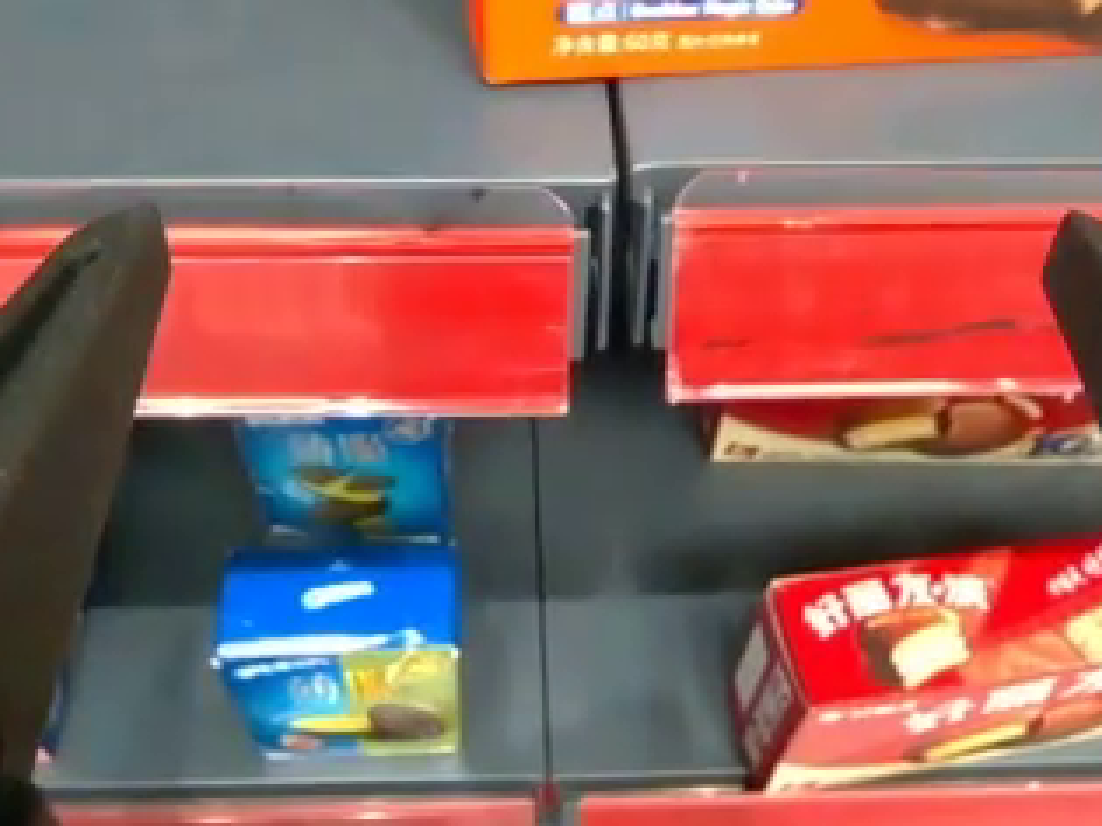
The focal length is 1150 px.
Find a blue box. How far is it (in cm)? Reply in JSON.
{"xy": [341, 617], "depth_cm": 45.2}
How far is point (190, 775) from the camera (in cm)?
53.2
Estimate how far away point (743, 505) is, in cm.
61.4
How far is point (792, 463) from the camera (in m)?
0.63
